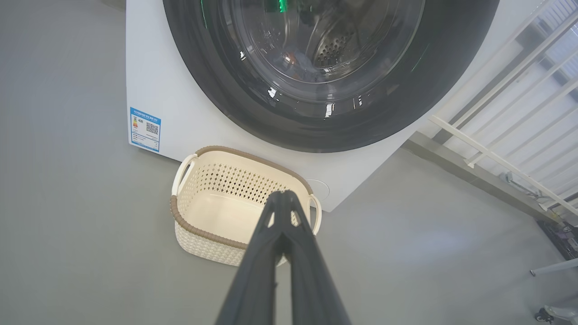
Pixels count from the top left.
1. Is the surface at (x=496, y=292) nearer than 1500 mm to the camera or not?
yes
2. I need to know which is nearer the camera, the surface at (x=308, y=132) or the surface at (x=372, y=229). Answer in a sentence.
The surface at (x=308, y=132) is the nearer one.
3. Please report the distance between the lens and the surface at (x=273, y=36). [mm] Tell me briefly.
Depth: 373 mm.
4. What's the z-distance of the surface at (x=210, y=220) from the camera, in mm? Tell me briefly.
506 mm, roughly.
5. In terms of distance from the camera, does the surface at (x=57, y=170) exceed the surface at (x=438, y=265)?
no
